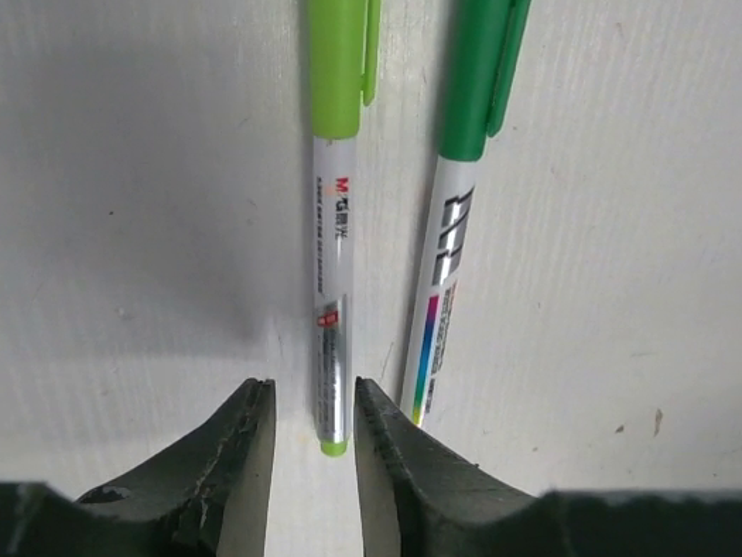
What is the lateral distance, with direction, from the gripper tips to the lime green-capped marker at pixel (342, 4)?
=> 5 mm right
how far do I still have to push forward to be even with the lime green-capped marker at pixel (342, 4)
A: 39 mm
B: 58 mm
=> A
